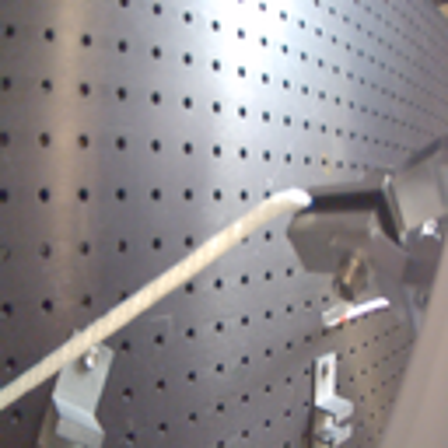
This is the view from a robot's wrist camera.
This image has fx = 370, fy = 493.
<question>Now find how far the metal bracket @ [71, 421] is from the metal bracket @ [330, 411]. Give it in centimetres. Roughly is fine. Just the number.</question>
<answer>24</answer>
